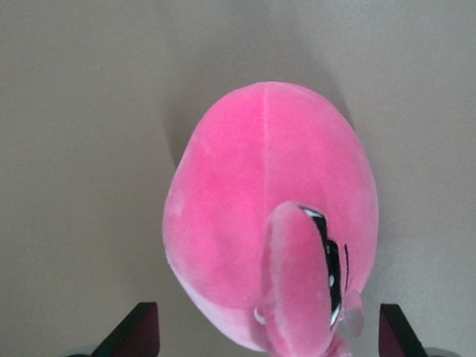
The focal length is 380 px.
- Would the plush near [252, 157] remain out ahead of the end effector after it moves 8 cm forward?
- Nope
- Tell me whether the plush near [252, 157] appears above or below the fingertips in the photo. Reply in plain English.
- The plush near [252, 157] appears above the fingertips in the photo.
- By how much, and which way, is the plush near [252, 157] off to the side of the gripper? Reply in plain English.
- 1 cm to the left or so.
